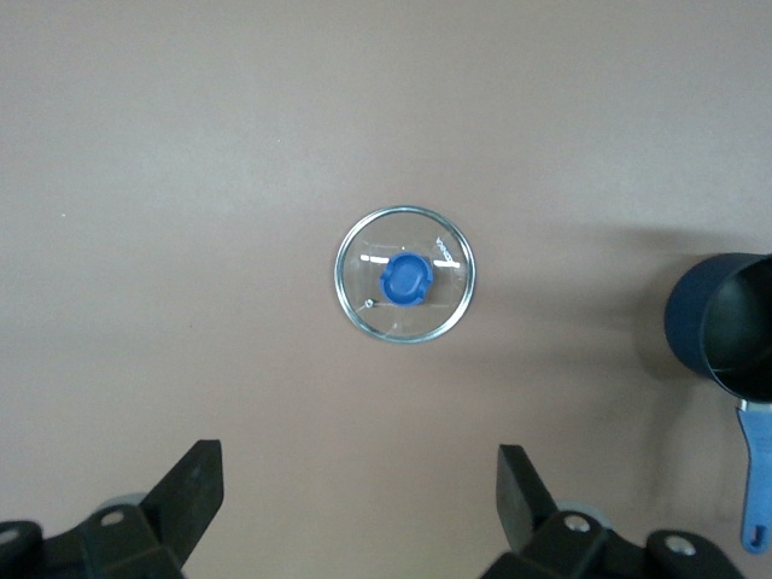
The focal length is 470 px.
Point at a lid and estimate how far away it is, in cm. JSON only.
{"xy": [405, 262], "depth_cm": 52.9}
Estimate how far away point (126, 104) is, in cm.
56.0
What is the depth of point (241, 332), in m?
0.598
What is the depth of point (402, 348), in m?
0.599
